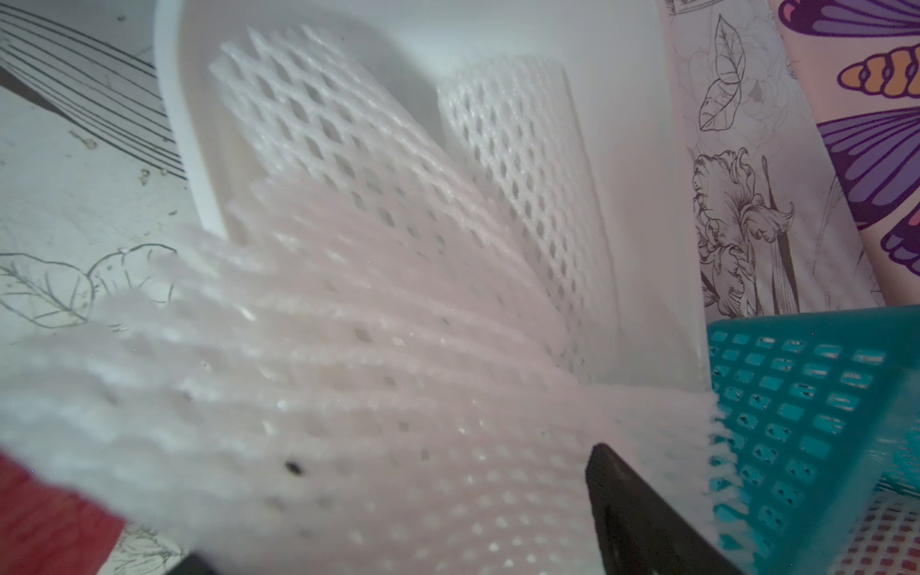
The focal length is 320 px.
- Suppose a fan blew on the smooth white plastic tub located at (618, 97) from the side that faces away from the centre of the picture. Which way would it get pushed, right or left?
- Left.
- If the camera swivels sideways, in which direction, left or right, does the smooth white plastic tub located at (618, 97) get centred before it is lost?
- Right.
